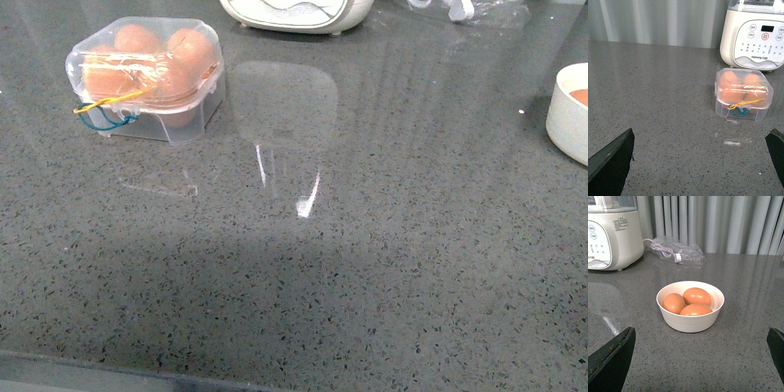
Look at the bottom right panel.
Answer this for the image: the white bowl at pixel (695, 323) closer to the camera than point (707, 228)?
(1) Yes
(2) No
(1)

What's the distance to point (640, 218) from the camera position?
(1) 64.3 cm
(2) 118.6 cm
(1)

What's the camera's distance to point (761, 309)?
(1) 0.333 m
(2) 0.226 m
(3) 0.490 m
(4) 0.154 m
(1)

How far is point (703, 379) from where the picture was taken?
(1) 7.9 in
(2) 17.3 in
(1)

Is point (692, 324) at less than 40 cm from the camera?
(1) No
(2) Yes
(2)

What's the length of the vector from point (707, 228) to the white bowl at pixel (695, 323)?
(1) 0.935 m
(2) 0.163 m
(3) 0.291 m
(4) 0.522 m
(4)

